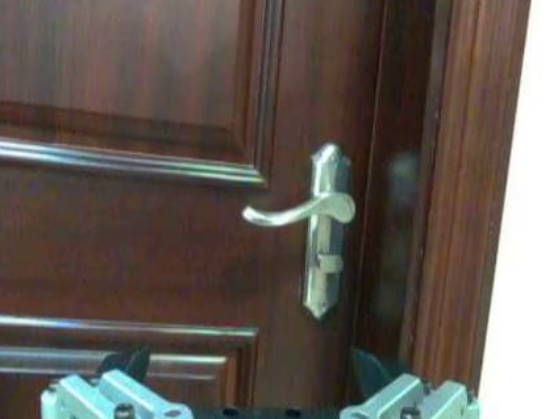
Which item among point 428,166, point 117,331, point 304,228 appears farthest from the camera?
point 304,228

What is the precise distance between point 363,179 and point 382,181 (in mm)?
29

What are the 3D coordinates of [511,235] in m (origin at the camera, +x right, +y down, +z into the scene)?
(0.219, 0.019, 0.433)

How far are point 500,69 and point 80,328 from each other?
438mm

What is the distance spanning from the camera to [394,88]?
0.451 m

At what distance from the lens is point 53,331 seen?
41.7 cm

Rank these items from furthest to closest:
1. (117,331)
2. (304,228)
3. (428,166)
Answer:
(304,228) > (117,331) > (428,166)

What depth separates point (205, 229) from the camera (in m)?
0.449

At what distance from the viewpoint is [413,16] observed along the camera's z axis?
1.409ft

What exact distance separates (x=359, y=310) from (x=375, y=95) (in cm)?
17.7

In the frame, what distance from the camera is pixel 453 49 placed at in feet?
1.277

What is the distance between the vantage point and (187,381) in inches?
18.05

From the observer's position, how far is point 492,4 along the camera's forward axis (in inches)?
15.26

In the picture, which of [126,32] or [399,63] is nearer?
[126,32]

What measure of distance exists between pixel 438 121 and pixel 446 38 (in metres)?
0.054

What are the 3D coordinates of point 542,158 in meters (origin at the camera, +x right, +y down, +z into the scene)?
(0.248, -0.036, 0.435)

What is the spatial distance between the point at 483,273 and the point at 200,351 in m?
0.283

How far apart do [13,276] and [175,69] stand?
22.8 centimetres

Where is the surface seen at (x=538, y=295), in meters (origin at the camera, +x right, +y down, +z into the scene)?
(0.252, 0.064, 0.446)

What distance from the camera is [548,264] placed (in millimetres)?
446

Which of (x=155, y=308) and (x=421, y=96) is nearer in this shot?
(x=421, y=96)

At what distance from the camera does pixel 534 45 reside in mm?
422

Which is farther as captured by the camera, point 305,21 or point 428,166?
point 305,21
